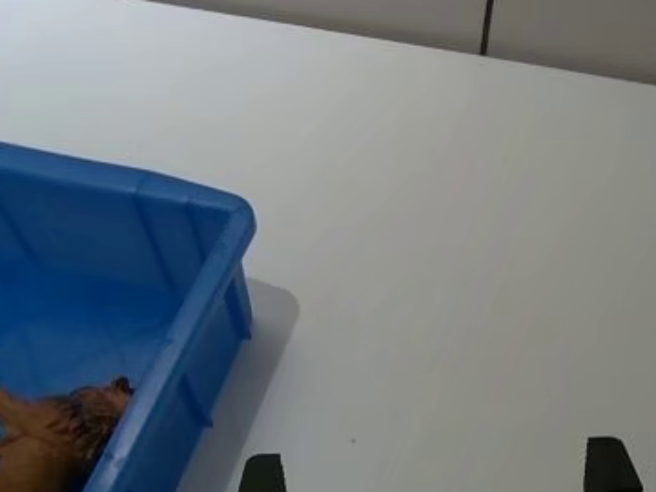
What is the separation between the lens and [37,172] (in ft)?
1.062

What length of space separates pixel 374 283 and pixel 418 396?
0.066 m

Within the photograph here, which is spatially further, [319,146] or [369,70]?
[369,70]

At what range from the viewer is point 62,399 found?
292 millimetres

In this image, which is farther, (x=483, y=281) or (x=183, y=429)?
(x=483, y=281)

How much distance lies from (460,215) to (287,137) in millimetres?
116

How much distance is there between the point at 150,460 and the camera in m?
0.264

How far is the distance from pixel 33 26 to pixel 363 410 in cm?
36.2

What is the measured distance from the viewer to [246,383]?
1.083ft

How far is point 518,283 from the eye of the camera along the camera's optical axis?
35.5 centimetres

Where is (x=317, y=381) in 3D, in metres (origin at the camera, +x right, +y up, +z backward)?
(-0.004, -0.062, -0.328)

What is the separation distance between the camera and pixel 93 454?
28.4 cm

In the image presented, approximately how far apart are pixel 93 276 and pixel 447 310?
0.174 meters

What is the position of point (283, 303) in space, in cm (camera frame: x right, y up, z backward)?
(-2.1, -2.9, -35.7)

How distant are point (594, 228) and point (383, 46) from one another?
0.195 meters

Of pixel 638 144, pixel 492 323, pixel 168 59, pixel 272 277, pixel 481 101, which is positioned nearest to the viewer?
pixel 492 323

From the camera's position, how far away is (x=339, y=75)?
46.6 cm

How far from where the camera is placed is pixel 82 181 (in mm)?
319

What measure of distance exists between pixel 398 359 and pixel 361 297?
0.039m

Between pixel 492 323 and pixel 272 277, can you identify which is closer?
pixel 492 323

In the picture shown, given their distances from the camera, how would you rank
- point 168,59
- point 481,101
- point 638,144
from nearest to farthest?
point 638,144 < point 481,101 < point 168,59

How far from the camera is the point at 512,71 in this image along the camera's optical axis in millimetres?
459

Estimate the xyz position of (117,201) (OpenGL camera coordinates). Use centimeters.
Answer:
(-8.9, 1.9, -31.9)
